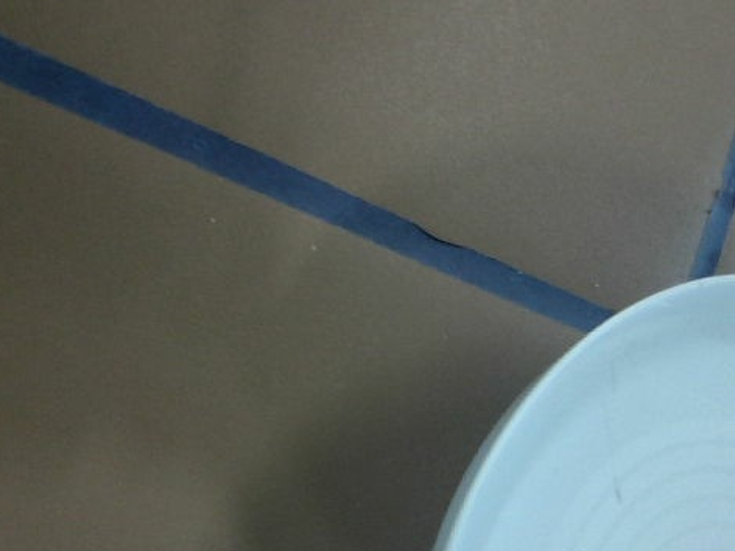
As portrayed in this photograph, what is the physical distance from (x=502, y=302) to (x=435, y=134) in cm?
5.2

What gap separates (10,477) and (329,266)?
0.093 meters

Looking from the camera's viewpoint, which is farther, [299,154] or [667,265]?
[667,265]

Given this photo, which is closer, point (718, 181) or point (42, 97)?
point (42, 97)

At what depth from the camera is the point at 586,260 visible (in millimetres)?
224

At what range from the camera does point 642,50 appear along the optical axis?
230mm

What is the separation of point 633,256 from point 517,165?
0.050m

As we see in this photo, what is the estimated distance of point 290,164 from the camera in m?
0.190

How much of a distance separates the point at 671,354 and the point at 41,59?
169mm

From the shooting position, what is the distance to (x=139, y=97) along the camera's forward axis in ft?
0.578

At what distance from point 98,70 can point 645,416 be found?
15.9cm

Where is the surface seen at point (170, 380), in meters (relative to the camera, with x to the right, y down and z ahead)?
(-0.049, 0.026, 0.180)

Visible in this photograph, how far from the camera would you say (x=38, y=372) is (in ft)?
0.553

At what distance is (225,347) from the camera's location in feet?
0.605

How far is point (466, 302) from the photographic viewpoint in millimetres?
209

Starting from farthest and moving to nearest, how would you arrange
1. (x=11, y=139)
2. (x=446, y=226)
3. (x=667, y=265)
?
(x=667, y=265) > (x=446, y=226) > (x=11, y=139)

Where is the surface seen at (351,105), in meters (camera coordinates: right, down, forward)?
(-0.004, -0.045, 0.196)

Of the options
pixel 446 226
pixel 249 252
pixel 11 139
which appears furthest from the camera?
pixel 446 226

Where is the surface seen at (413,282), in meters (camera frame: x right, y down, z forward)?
(0.013, 0.002, 0.203)

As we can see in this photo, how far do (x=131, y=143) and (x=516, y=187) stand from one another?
0.108m

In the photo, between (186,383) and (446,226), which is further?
(446,226)

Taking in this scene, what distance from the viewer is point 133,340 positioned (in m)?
0.176

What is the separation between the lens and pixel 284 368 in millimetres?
190
